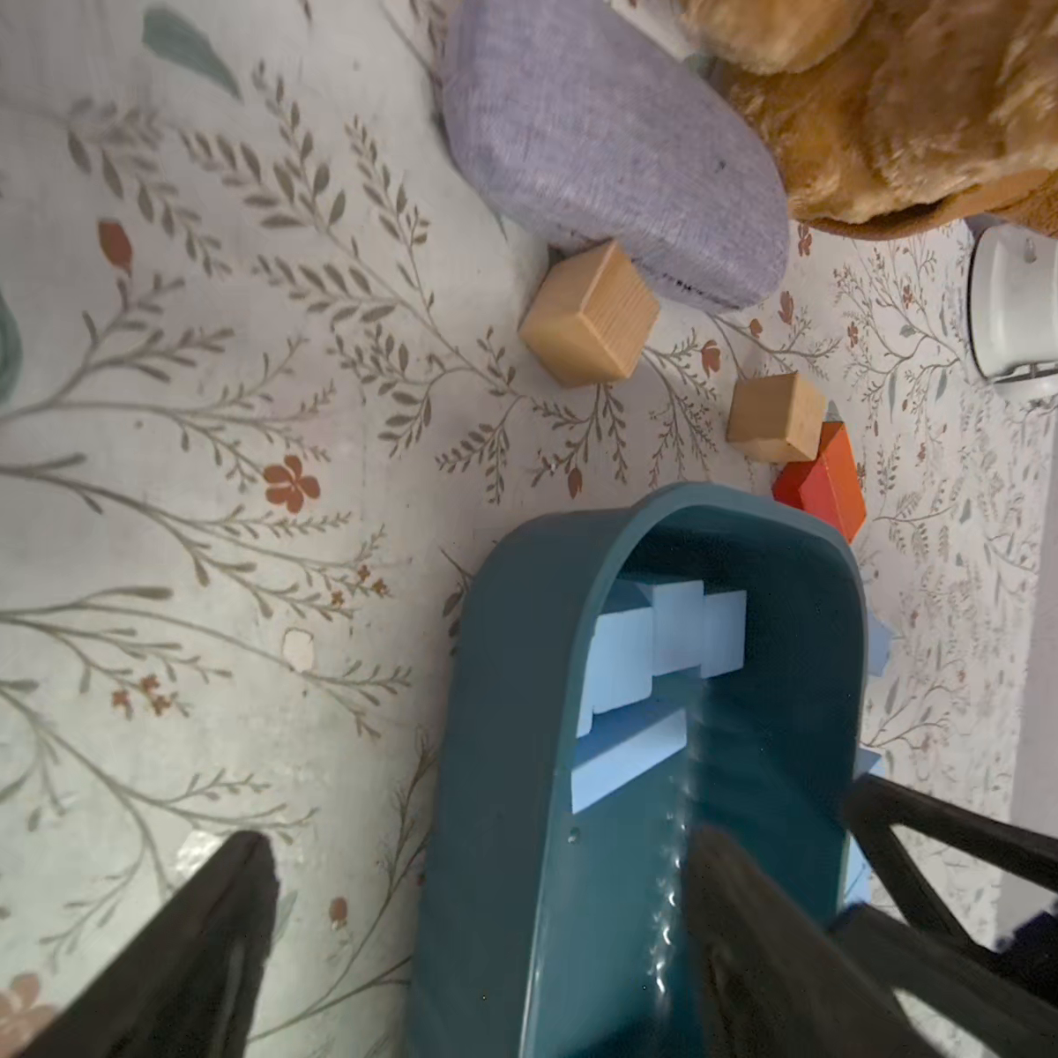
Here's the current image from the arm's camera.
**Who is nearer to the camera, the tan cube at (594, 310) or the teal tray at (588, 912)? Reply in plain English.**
Comparing the tan cube at (594, 310) with the teal tray at (588, 912), the nearer to the camera is the tan cube.

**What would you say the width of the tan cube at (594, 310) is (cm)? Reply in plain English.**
The tan cube at (594, 310) is roughly 4.0 centimetres across.

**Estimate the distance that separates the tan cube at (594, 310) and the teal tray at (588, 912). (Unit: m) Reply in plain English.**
Taking depth into account, the tan cube at (594, 310) and the teal tray at (588, 912) are 0.203 metres apart.

